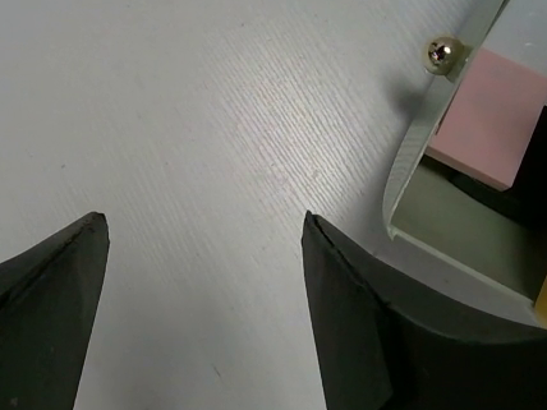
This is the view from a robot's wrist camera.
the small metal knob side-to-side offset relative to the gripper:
12.8cm to the right
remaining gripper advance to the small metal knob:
14.6cm
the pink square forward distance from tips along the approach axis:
10.5cm
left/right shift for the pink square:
14.7cm to the right
